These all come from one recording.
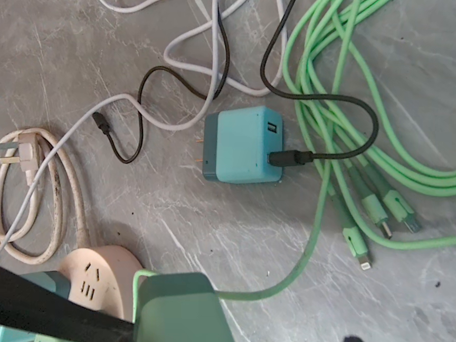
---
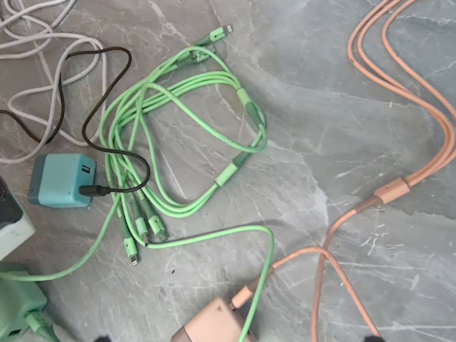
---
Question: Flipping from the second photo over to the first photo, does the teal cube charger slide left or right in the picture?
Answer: right

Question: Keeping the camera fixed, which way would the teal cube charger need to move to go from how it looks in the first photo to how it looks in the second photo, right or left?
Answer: left

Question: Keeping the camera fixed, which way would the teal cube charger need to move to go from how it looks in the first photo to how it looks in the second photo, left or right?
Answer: left

